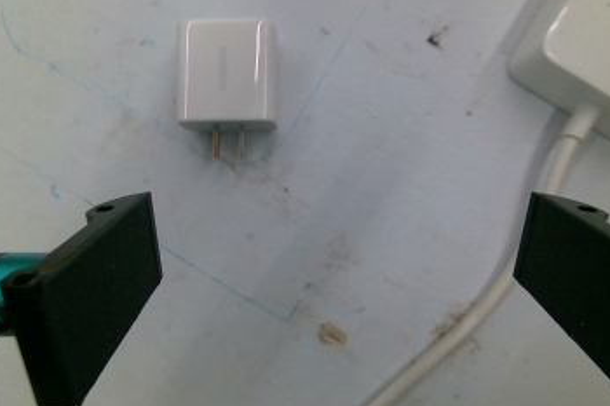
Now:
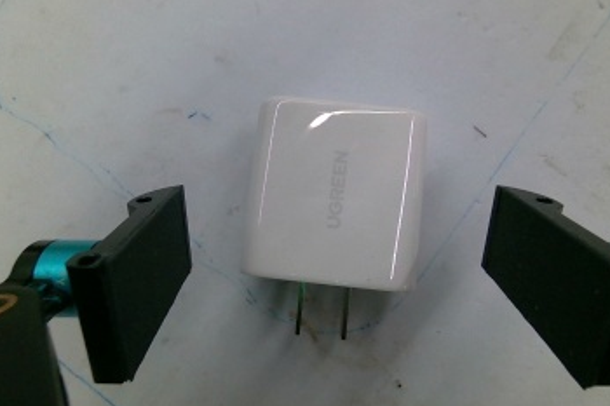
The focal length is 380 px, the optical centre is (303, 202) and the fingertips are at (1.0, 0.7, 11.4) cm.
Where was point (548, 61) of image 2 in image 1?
out of view
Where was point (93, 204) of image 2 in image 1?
[89, 106]
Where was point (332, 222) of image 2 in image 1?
[222, 87]
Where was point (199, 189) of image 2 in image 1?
[153, 88]
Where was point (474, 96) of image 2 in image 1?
[320, 8]
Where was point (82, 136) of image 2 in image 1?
[75, 64]
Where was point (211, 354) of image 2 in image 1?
[174, 185]
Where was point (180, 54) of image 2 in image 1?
[128, 4]
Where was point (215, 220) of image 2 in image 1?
[165, 106]
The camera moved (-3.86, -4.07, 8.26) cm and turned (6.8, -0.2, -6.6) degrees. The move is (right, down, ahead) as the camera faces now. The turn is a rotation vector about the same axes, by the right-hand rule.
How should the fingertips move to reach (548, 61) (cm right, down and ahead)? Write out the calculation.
Match in image 1: out of view, so can't triangulate
Estimated depth ≈ 13.1 cm
Right of the camera = (x − centre x) × depth ÷ focal length = (548 − 303) × 13.1 ÷ 380 = 8.4 cm
Down from the camera = (y − centre y) × depth ÷ focal length = (61 − 202) × 13.1 ÷ 380 = -4.9 cm
From the fingertips = (right, down, depth) − fingertips = (8.4, -4.9, 13.1) − (1.0, 0.7, 11.4) = (7.4, -5.6, 1.7) cm
Would closing now pinch that exact spot? no
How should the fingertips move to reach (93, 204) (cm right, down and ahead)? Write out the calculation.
Match in image 1: (89, 106)
Lens distortion: small
Corrected for the turn = (89, 106) rotated by (-6.8, 0.2, 6.6) degrees = (106, 130)
Parallax in y = 130 − 204 = -74 px
Pixels from centre = 130 − 202 = -72 px
Depth = (focal length × move down − pixels from centre × move ahead) ÷ parallax = (380 × (-4.07) − (-72) × 8.26) ÷ (-74) = (-1546.6 − (-594.72)) ÷ (-74) = -951.88 ÷ (-74) = 12.9 cm
Right of the camera = (x − centre x) × depth ÷ focal length = (93 − 303) × 12.9 ÷ 380 = -7.1 cm
Down from the camera = (y − centre y) × depth ÷ focal length = (204 − 202) × 12.9 ÷ 380 = 0.1 cm
From the fingertips = (right, down, depth) − fingertips = (-7.1, 0.1, 12.9) − (1.0, 0.7, 11.4) = (-8.1, -0.6, 1.5) cm
Would closing now pinch that exact spot? no
